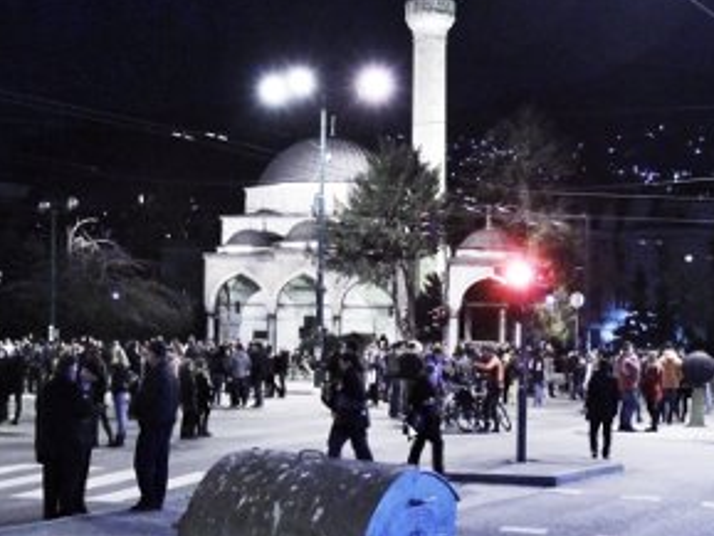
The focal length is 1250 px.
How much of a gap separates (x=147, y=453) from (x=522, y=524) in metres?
4.04

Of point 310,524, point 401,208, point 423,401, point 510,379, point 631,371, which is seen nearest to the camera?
point 310,524

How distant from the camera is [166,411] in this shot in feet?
43.0

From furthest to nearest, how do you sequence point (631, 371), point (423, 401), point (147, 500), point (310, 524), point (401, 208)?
point (401, 208) > point (631, 371) > point (423, 401) > point (147, 500) > point (310, 524)

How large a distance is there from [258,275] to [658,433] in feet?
170

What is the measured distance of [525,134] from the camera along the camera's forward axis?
2899 inches

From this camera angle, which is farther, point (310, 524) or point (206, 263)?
point (206, 263)

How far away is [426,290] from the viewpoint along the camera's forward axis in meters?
68.6

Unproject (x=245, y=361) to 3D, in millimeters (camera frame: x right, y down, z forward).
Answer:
(-3017, 2548, 33863)

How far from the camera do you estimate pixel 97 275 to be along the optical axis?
67.1m

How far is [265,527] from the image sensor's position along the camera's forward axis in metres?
6.57

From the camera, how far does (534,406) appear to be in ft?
127

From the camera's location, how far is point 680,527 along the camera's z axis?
45.1ft

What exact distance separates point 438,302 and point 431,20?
1604 centimetres

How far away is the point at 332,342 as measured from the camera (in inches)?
1913

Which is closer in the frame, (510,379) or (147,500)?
(147,500)

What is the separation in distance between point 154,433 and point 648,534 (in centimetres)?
513

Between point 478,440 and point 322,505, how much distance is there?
60.4ft

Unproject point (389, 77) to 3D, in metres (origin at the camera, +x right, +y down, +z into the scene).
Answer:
(1.11, -6.84, 45.69)

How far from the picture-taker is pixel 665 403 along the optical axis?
32.0 meters

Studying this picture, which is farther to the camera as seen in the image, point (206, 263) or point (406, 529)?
point (206, 263)

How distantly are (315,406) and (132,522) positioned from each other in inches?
991

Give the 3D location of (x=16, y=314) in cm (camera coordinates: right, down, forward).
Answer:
(-1744, 241, 6271)
